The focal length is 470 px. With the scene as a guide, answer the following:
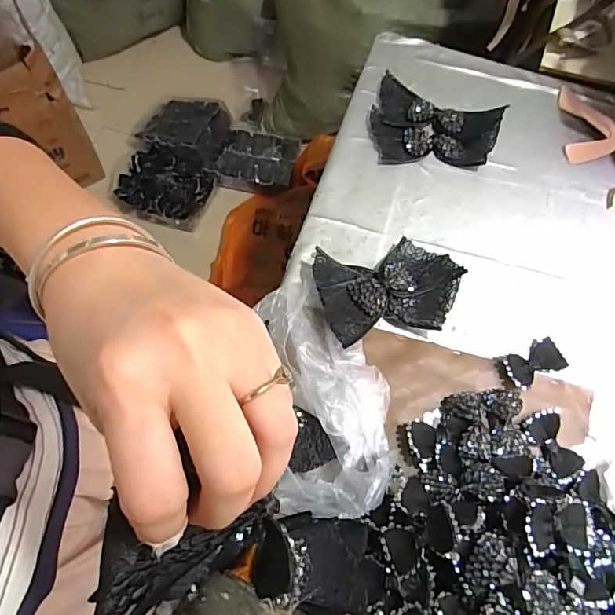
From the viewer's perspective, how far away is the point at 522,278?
692mm

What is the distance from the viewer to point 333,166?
769 mm

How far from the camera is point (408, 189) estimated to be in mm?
747

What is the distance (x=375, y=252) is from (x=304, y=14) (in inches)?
37.92

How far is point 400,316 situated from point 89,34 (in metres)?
1.619

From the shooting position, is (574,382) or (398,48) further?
(398,48)

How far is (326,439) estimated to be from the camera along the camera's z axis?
0.600 m

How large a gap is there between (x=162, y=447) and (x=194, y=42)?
186.1cm

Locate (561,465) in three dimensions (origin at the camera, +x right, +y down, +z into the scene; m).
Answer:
(0.328, 0.204, 0.595)

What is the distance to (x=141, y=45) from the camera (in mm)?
1734

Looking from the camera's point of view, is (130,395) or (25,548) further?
(25,548)

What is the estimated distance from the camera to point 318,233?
721 millimetres

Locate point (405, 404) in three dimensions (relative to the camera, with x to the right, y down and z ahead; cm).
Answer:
(13.4, 13.2, 63.4)

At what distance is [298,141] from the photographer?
5.139ft

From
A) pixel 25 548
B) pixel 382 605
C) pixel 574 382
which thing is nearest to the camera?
pixel 25 548

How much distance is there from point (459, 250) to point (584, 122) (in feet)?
1.085

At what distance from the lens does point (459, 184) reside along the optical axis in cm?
75.1

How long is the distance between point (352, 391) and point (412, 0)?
1.140 m

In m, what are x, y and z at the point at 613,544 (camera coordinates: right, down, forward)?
(0.369, 0.287, 0.552)

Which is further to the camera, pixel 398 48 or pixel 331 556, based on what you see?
pixel 398 48

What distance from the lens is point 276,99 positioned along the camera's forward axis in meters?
1.572

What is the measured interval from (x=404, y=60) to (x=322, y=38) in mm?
587

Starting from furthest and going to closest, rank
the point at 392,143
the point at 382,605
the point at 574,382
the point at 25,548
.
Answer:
the point at 392,143 → the point at 574,382 → the point at 382,605 → the point at 25,548
